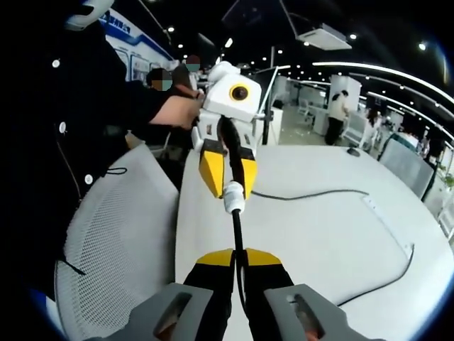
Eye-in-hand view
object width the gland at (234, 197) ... 1.9 centimetres
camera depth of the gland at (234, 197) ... 13.7 centimetres
